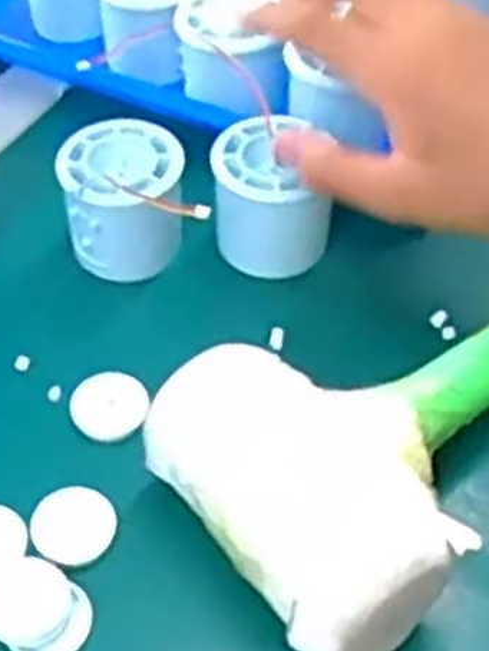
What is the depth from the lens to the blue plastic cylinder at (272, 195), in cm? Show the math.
Opposite edges: (261, 116), (261, 279)
Actual size parallel to the image plane ≈ 7.3 cm
Size in pixels = 279 − 116 = 163 px
Focal length ≈ 1070 px
Distance from the camera = focal length × actual size / size in pixels = 1070 × 7.3 / 163 = 47.9 cm
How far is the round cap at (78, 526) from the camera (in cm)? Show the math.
Opposite edges: (29, 525), (118, 525)
Actual size parallel to the image plane ≈ 3.4 cm
Size in pixels = 118 − 29 = 89 px
Distance from the camera = focal length × actual size / size in pixels = 1070 × 3.4 / 89 = 40.9 cm
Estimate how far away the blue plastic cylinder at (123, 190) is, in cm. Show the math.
Opposite edges: (129, 118), (129, 283)
Actual size parallel to the image plane ≈ 7.6 cm
Size in pixels = 283 − 118 = 165 px
Distance from the camera = focal length × actual size / size in pixels = 1070 × 7.6 / 165 = 49.3 cm
